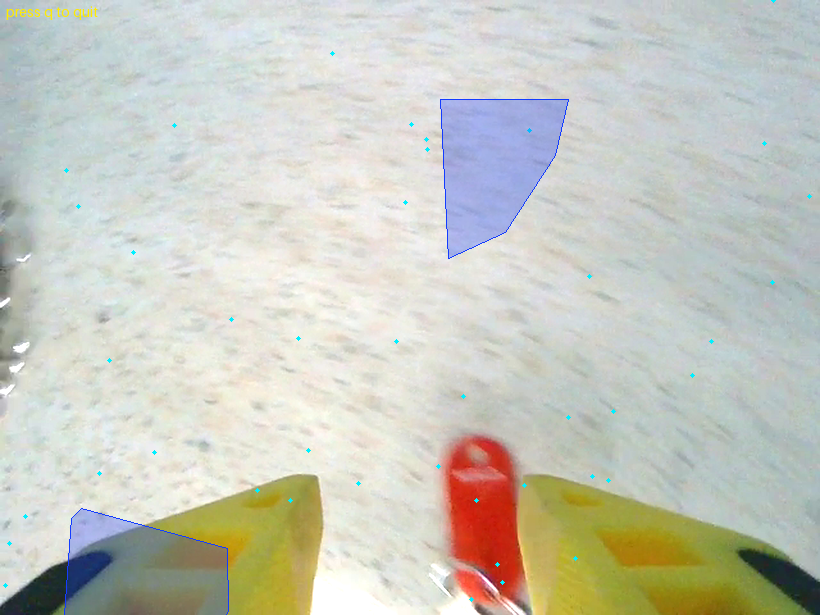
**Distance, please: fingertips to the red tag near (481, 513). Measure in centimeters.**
7.0

